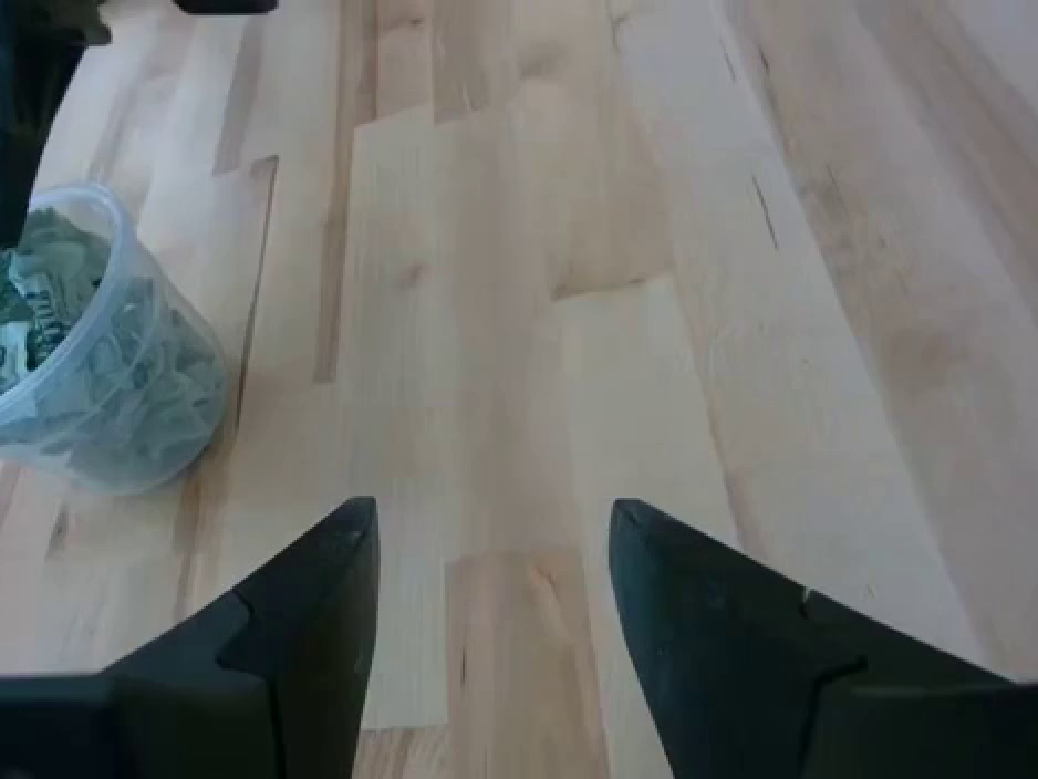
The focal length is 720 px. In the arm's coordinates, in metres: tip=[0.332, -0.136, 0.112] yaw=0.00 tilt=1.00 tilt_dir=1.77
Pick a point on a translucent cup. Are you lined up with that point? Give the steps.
Translucent cup: at (107, 419)
Spot straight below the gripper: (586, 697)
Error right in the image ≈ -0.145 m
Error up in the image ≈ 0.089 m
Image right, in the arm's axes = (cos(yaw), sin(yaw)) = (cos(0.00), sin(0.00)) = (1.000, 0.000)
Image up, in the arm's axes = (-sin(yaw), cos(yaw)) = (0.000, 1.000)
Move = error right × image right + error up × image up = -0.145 × (1.000, 0.000) + 0.089 × (0.000, 1.000) = (-0.145, 0.089) m
New position = tip + move = (0.332, -0.136) + (-0.145, 0.089) = (0.187, -0.047) m
Distance to move = √((-0.145)² + 0.089²) = 0.170 m
Lined up (within 0.02 m)? 0.170 ≥ 0.02, so no
